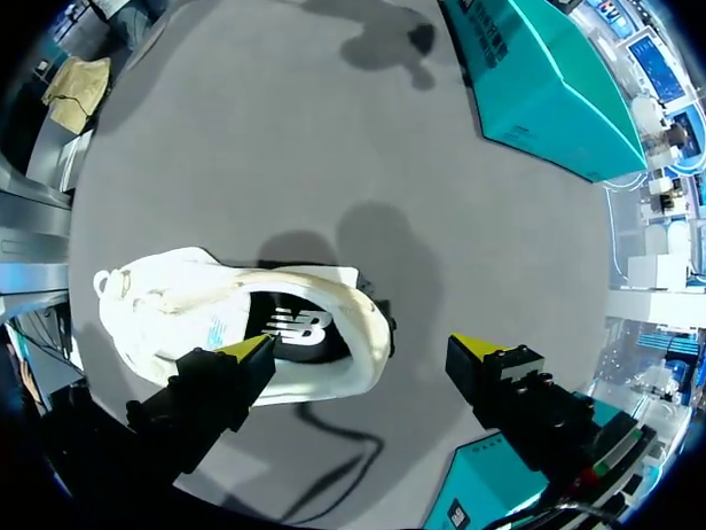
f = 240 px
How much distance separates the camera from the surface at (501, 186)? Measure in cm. About 24.2 centimeters
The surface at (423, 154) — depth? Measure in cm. About 23.1 centimeters
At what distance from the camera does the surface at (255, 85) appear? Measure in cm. About 21.0 centimeters
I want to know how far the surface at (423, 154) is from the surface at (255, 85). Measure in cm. About 21.3 centimeters
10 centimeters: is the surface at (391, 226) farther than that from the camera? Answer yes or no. Yes
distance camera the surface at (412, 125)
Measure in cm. About 23.0 centimeters
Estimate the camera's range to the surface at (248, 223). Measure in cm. About 21.4 centimeters
